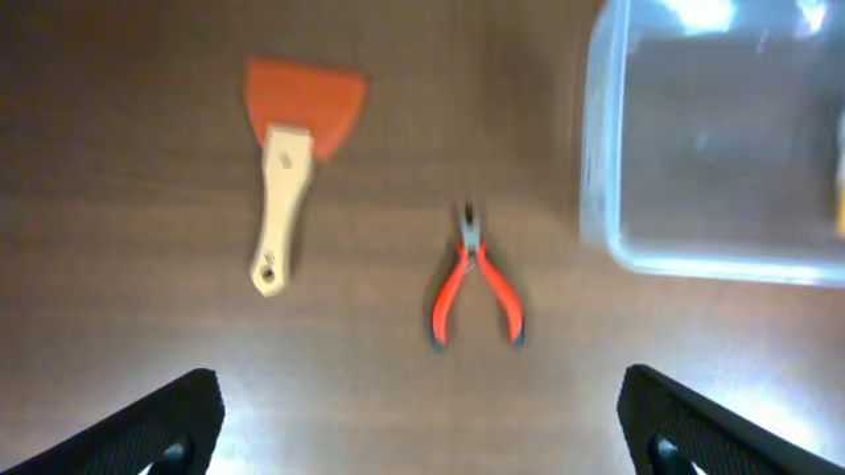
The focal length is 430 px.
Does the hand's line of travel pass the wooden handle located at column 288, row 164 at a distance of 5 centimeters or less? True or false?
False
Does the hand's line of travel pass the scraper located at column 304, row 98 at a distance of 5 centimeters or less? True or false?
False
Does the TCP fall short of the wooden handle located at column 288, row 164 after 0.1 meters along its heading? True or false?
True
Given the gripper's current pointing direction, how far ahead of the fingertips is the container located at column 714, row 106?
0.259 meters
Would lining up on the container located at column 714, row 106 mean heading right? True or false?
True
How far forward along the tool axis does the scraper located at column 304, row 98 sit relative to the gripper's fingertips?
0.278 meters
